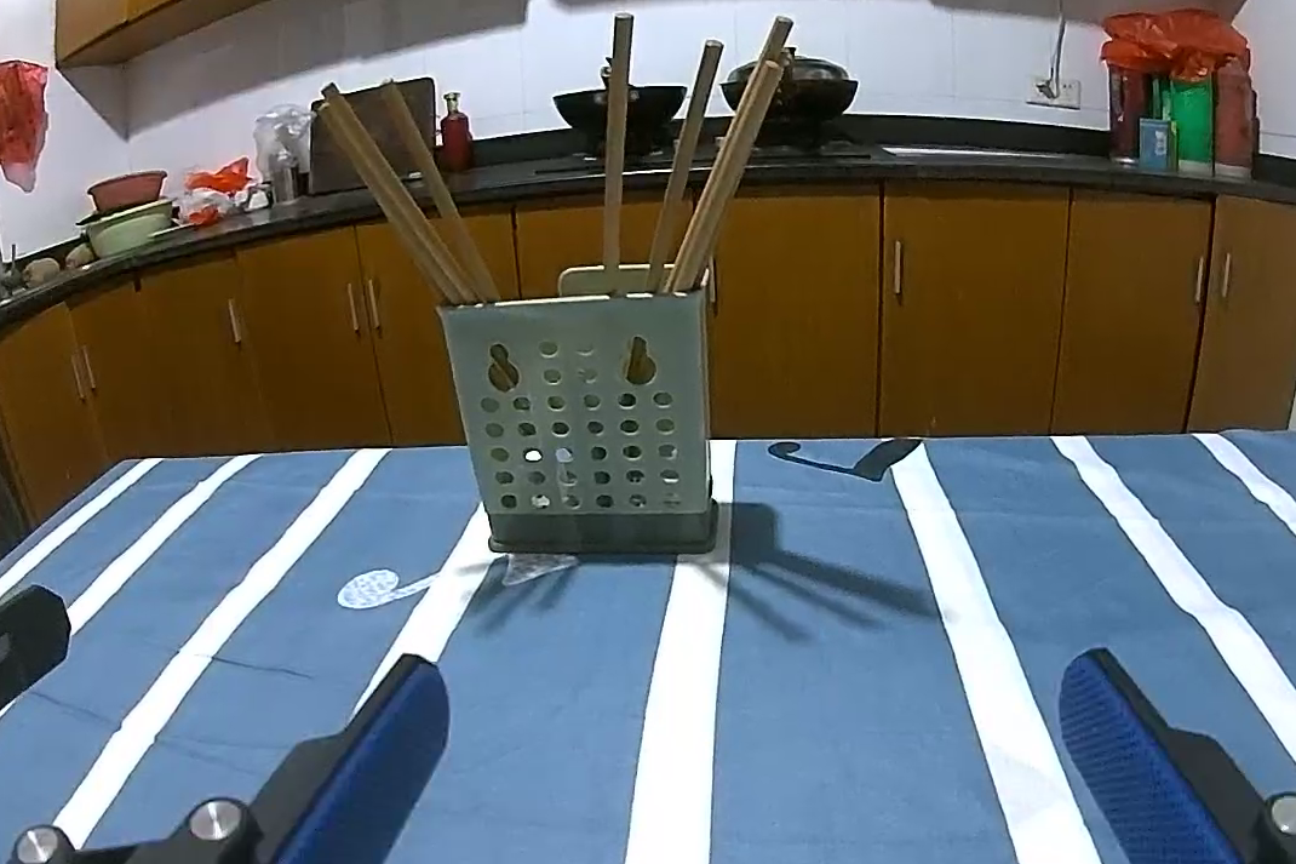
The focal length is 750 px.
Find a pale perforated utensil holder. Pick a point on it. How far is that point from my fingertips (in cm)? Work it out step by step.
Where the fingertips would meet: pixel (761, 660), depth ≈ 12.9 cm
Pale perforated utensil holder: pixel (581, 395), depth ≈ 35.9 cm
Forward = object depth - fingertip depth = 35.9 - 12.9 = 23.0 cm
Right of the fingertips ≈ -8.6 cm
Down from the fingertips ≈ -6.6 cm
Straight-line distance = √(forward² + right² + down²) = √(23.0² + (-8.6)² + (-6.6)²) = 25.4 cm
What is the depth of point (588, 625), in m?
0.341
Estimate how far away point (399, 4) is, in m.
1.684
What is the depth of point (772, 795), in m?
0.248
